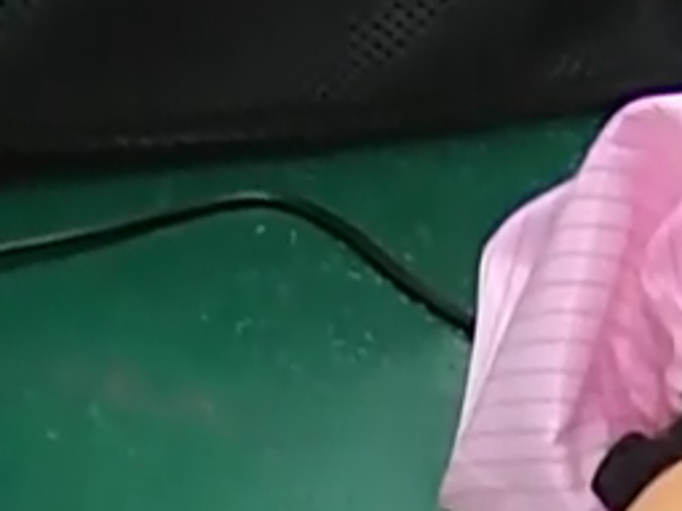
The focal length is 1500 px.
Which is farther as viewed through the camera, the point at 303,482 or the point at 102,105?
the point at 102,105

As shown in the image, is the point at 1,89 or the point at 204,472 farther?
the point at 1,89

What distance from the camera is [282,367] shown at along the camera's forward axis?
0.35 metres

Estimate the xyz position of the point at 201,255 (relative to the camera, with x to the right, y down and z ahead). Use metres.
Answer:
(-0.035, 0.000, 0.380)

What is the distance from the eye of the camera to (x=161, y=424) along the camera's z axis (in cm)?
32.6

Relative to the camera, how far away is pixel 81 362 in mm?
341

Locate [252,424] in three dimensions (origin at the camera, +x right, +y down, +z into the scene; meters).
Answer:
(-0.019, 0.037, 0.329)

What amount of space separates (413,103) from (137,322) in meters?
0.11

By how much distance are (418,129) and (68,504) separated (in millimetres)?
169

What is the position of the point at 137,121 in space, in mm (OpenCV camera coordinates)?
(-55, -36, 401)

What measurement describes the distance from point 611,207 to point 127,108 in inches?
6.43

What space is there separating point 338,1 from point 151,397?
13.4 centimetres

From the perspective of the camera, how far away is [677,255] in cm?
28.4

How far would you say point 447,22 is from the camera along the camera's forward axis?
419 mm

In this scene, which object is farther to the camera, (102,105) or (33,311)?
(102,105)

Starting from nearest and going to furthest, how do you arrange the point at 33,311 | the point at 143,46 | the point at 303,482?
the point at 303,482 → the point at 33,311 → the point at 143,46

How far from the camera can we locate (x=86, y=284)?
0.36 metres

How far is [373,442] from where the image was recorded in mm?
324

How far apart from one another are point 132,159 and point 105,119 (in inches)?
0.53

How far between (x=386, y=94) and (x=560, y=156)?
0.05 m

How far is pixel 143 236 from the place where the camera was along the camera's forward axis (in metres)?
0.38

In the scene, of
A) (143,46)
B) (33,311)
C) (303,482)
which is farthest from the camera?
(143,46)

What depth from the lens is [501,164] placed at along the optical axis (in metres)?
0.43
